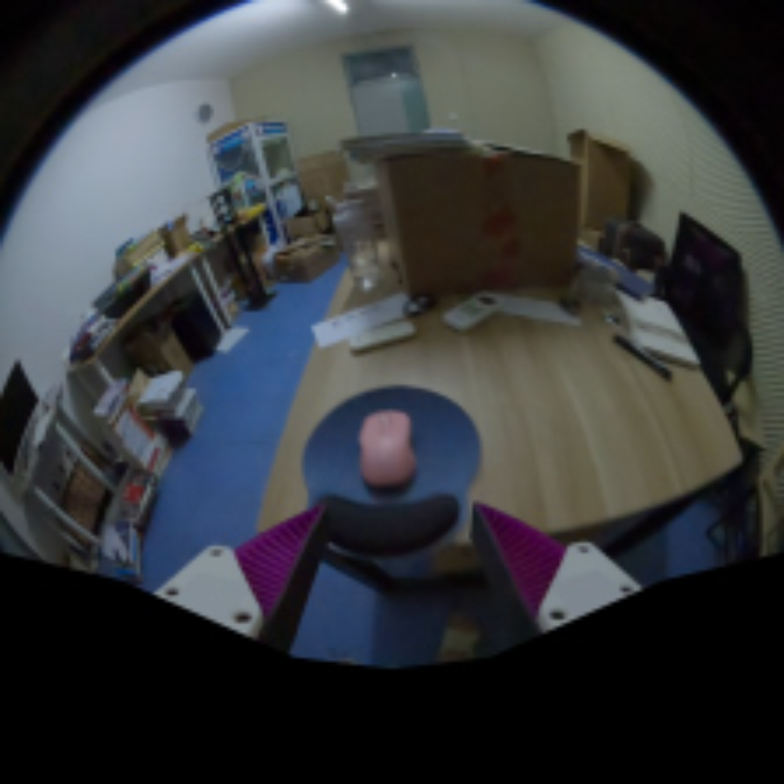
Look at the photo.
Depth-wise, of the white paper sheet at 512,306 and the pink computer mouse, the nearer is the pink computer mouse.
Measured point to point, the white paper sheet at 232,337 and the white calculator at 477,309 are 2143 mm apart.
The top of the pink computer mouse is 42 mm above the table.
